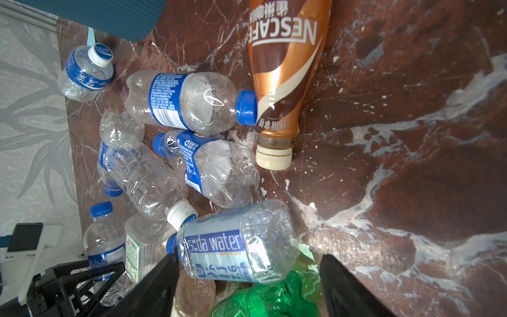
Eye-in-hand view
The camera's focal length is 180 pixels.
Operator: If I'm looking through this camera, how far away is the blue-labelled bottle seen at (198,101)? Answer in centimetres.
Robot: Roughly 16.5 cm from the viewpoint.
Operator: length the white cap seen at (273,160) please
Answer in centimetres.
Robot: Maybe 3.0 cm.
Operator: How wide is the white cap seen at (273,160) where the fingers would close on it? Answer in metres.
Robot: Best guess: 0.017 m.
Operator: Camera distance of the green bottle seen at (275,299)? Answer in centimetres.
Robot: Close to 14.5 cm.
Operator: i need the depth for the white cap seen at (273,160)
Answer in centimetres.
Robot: Maybe 15.0 cm.
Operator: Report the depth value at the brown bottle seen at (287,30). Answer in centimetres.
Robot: 11.2 cm, roughly.
